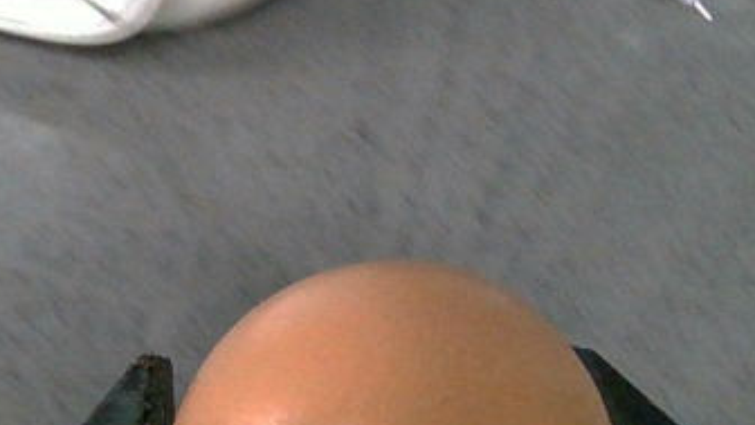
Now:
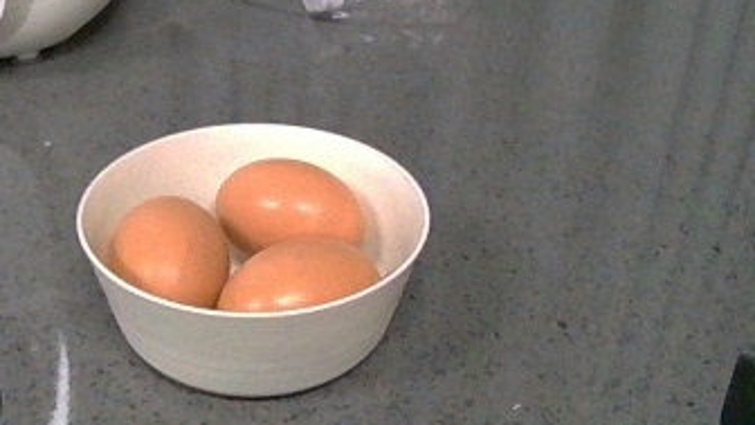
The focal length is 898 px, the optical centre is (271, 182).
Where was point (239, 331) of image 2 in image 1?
out of view
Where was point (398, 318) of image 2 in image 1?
out of view
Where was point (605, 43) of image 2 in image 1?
out of view
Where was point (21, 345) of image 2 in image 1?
out of view
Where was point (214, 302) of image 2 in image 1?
out of view
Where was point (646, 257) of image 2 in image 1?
out of view
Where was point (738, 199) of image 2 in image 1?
out of view
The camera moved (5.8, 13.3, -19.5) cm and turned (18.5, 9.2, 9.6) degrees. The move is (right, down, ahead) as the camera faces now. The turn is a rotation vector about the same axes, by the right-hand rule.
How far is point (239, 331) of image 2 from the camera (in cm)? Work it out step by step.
Same point in image 1: out of view, so can't triangulate
Depth by eye ≈ 26.1 cm
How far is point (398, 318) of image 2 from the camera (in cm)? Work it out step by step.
Same point in image 1: out of view, so can't triangulate
Depth by eye ≈ 32.8 cm
